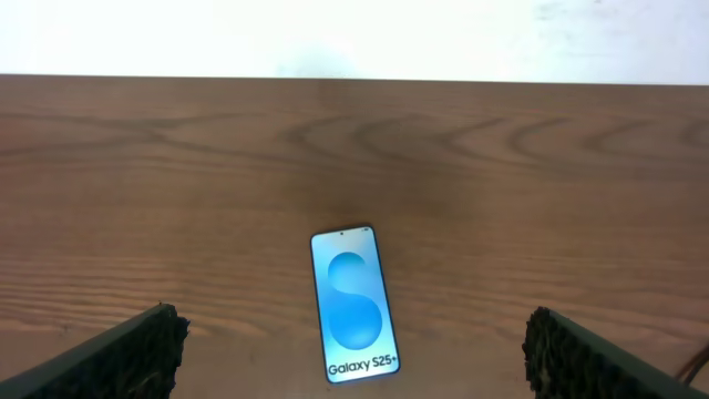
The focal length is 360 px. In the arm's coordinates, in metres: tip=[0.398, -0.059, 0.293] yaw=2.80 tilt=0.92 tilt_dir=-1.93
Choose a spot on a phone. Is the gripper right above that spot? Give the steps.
Phone: pixel (360, 353)
Where the gripper would land: (349, 364)
Gap right in the image ≈ 0.011 m
Gap up in the image ≈ 0.010 m
Image right, in the arm's axes = (cos(yaw), sin(yaw)) = (cos(2.80), sin(2.80)) = (-0.942, 0.335)
Image up, in the arm's axes = (-sin(yaw), cos(yaw)) = (-0.335, -0.942)
Move = gap right × image right + gap up × image up = 0.011 × (-0.942, 0.335) + 0.010 × (-0.335, -0.942) = (-0.014, -0.006) m
Target = tip + move = (0.398, -0.059) + (-0.014, -0.006) = (0.384, -0.065) m
Length of the move = √((-0.014)² + (-0.006)²) = 0.015 m
Lined up (within 0.02 m)? 0.015 < 0.02, so yes
